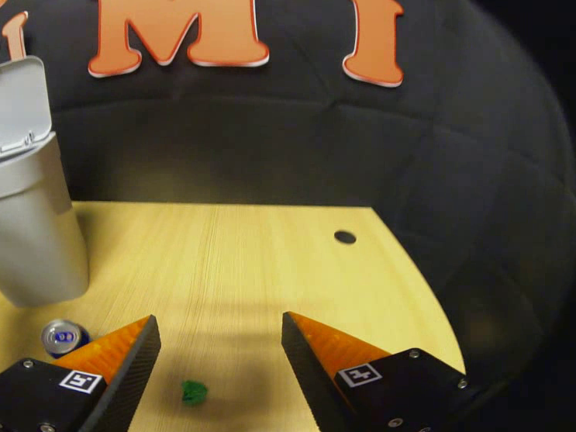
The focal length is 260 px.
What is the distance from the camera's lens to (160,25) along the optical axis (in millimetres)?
312

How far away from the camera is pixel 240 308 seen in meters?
0.349

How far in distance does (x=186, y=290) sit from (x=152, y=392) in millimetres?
195

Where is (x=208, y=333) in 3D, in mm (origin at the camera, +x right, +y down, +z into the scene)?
(-97, 187, 302)

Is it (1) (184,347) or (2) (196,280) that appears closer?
(1) (184,347)

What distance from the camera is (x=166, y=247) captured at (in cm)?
43.4

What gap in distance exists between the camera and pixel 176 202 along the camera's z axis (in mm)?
569

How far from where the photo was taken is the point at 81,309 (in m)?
0.274

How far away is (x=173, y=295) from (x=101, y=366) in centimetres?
30.5

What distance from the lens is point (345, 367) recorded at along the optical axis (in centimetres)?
8.9

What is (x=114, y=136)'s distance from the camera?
15.93 inches

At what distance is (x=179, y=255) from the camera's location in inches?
16.57

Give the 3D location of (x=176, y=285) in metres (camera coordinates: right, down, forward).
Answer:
(-0.173, 0.130, 0.361)

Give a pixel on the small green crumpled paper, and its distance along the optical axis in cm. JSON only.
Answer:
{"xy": [194, 392], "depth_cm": 21.2}

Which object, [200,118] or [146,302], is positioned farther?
[200,118]

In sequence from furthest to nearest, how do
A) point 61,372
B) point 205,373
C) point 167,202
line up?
1. point 167,202
2. point 205,373
3. point 61,372

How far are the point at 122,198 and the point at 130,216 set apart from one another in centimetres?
5.3

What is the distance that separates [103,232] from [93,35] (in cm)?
49.7

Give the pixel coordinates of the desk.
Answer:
(218, 259)
